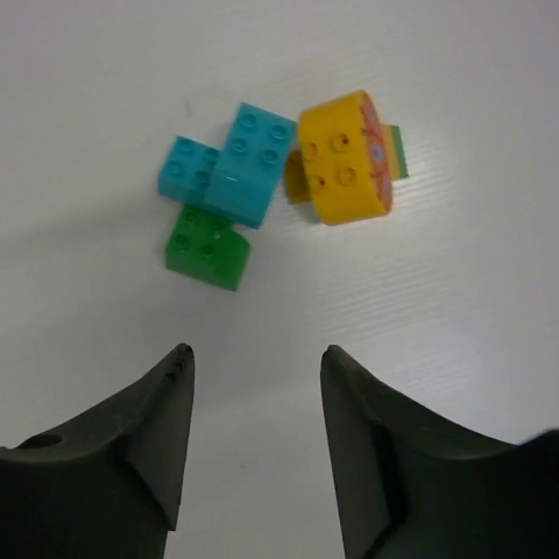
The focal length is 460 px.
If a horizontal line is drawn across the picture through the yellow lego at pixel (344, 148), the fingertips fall below it.
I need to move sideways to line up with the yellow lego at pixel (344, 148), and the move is 4 cm to the right.
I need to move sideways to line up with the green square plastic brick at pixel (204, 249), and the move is 3 cm to the left.
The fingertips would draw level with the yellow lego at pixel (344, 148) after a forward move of 11 cm.
